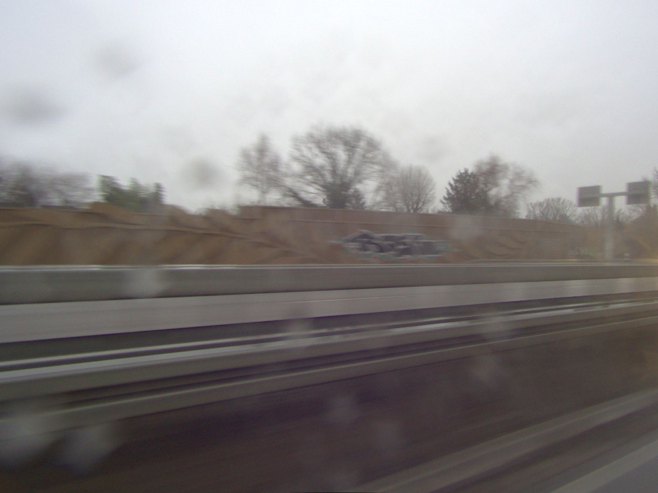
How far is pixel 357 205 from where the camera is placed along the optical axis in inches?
1656

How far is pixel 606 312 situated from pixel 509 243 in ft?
94.1

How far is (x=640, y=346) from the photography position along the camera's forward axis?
19.3ft

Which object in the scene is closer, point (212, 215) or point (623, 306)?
point (623, 306)

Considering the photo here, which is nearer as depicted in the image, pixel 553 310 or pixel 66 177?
pixel 553 310

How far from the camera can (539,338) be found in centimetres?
433

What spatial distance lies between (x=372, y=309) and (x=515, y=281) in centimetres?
164

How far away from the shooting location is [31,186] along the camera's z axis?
4110 centimetres

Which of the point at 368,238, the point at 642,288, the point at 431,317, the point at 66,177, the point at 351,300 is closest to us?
the point at 351,300

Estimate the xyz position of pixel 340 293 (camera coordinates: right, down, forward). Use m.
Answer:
(0.10, 0.37, 3.38)

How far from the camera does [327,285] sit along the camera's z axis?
320 cm

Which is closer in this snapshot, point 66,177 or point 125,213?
point 125,213

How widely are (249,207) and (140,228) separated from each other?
716 inches

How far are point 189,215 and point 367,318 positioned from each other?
2086 centimetres

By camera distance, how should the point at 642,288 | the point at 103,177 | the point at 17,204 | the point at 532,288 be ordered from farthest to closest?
the point at 103,177 → the point at 17,204 → the point at 642,288 → the point at 532,288

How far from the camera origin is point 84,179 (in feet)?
148

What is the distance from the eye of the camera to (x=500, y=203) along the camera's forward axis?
5159 centimetres

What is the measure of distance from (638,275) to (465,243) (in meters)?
24.4

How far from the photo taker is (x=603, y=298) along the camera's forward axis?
5.73m

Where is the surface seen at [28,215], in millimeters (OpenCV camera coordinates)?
(-14938, -1495, 20554)

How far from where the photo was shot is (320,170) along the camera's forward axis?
43805mm

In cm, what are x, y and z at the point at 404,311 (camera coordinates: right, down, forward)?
(83, 68, 439)

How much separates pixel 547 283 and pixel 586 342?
172 centimetres
